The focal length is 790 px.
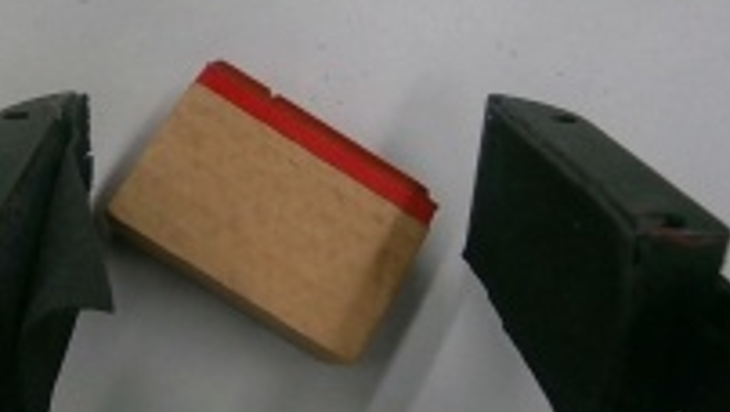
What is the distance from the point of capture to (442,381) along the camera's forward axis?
112 mm

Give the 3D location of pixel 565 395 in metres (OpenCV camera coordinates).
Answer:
(0.021, 0.020, 0.088)

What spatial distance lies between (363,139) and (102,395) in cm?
5.1

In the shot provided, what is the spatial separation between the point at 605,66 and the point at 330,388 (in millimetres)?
66

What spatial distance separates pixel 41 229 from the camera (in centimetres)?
8.0

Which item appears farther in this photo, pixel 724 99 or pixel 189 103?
pixel 724 99

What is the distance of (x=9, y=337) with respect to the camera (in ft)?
0.233

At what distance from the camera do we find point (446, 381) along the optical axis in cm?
11.2

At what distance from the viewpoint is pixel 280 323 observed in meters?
0.095

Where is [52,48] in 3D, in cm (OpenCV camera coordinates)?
(-4.4, -2.2, 10.6)

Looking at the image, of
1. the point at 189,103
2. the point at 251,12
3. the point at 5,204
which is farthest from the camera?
the point at 251,12

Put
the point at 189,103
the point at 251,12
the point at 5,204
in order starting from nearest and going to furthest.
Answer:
the point at 5,204 → the point at 189,103 → the point at 251,12

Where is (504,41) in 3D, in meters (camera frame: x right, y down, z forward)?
(0.021, -0.025, 0.125)

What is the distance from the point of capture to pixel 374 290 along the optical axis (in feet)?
0.316

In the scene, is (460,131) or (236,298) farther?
(460,131)

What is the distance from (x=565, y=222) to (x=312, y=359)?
4.0cm

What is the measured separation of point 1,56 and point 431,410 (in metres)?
0.078

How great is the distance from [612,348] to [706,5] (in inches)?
3.08

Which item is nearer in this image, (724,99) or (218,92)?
(218,92)

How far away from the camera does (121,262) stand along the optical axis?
0.340ft

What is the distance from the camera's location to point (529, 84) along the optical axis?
12.5cm

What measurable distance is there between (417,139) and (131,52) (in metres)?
0.043

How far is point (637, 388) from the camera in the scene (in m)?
0.081
